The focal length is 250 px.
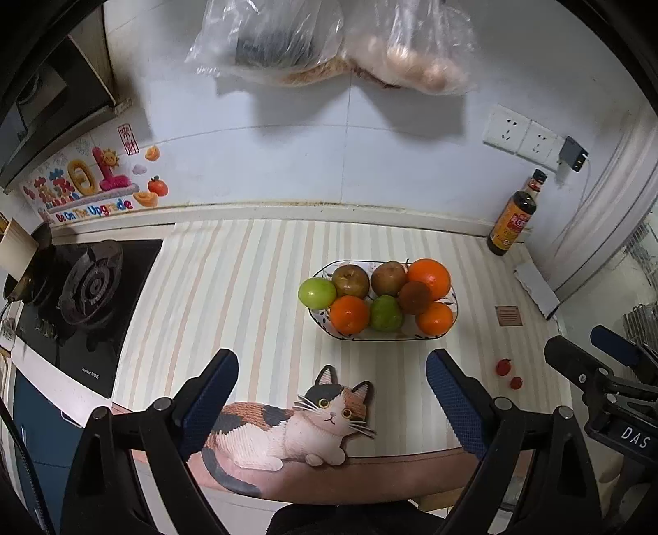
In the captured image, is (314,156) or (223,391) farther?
(314,156)

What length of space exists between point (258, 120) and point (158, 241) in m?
0.39

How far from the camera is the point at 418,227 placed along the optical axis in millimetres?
576

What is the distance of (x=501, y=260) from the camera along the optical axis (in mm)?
536

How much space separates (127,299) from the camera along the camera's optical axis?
1.418 ft

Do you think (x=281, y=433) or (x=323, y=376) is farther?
(x=323, y=376)

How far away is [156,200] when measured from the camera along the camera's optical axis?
515 millimetres

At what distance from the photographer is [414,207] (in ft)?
1.77

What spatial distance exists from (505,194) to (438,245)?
217 mm

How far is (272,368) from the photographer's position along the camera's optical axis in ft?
1.27

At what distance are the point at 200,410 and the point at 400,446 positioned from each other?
0.36 metres

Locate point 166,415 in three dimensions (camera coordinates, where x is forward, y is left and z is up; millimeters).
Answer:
(61, 54, -44)

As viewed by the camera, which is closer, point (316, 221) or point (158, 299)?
point (158, 299)

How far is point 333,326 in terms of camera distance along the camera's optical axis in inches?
15.56

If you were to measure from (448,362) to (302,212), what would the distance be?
1.652ft

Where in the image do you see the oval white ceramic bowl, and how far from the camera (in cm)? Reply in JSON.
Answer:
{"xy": [325, 325], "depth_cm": 40.9}

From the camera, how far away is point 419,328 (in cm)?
40.4

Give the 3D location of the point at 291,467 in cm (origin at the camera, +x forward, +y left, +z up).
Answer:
(30.0, 5.9, -28.3)
